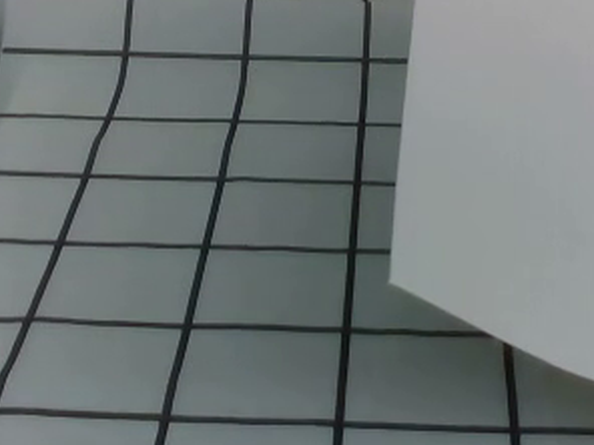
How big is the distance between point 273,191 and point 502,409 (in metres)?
0.13

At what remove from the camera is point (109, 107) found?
489mm

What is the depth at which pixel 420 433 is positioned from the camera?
0.35m

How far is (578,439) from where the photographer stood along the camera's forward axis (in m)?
0.35

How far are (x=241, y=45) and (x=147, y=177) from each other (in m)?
0.10

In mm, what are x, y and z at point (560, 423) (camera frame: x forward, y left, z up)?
(357, -79, -60)

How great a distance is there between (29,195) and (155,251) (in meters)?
0.06

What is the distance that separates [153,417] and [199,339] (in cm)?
3.5

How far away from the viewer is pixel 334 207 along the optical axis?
1.451 ft

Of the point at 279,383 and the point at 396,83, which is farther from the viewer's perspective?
the point at 396,83

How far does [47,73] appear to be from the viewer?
508 millimetres

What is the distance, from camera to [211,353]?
380 millimetres

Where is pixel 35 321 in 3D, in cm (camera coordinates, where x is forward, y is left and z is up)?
(39.3, 8.4, -3.2)

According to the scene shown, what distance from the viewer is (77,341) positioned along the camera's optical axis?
1.263 feet

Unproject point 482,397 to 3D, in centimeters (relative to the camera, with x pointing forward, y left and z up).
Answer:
(36.6, -5.6, -5.3)

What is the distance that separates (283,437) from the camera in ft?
1.16

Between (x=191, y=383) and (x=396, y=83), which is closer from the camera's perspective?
(x=191, y=383)

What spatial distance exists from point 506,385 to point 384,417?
0.133 ft

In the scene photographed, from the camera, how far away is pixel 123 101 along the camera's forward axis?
49.4cm

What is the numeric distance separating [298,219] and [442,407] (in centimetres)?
10.2
